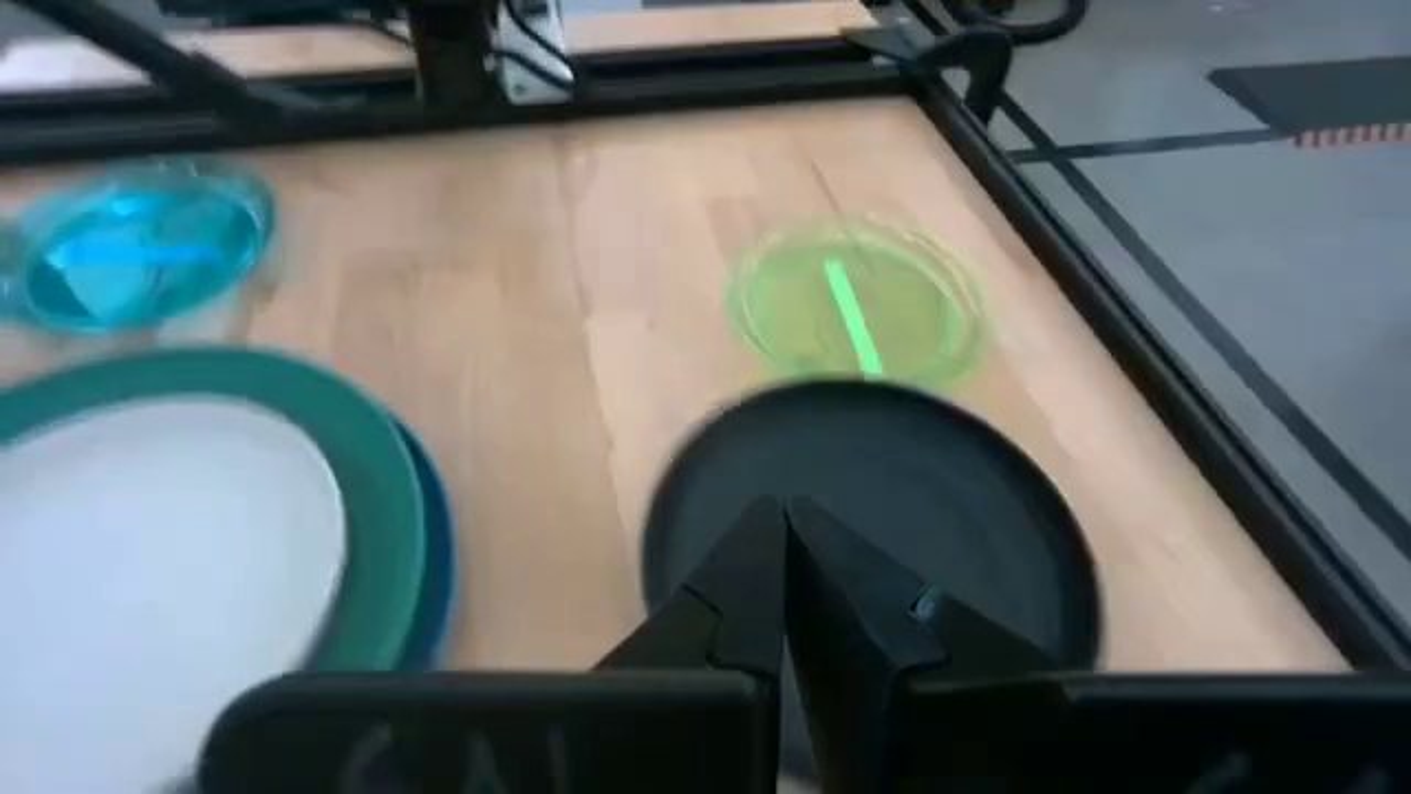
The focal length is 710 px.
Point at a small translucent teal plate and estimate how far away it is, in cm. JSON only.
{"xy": [144, 241], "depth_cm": 42.8}
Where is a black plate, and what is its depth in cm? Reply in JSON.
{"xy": [860, 444], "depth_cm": 35.0}
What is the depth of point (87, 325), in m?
0.390
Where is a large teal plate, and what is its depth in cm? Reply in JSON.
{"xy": [276, 382], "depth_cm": 32.3}
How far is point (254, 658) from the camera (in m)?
0.267
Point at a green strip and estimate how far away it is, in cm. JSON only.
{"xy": [841, 285], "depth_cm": 44.5}
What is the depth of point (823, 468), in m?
0.344
